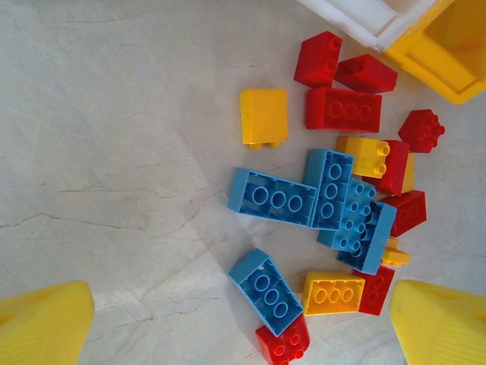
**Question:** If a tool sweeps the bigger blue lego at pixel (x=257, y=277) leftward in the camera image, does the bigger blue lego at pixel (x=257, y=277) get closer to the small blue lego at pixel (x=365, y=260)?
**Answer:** no

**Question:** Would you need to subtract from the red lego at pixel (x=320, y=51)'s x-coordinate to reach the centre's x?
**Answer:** yes

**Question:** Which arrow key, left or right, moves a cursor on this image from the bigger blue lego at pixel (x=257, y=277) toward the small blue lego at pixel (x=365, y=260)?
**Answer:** right

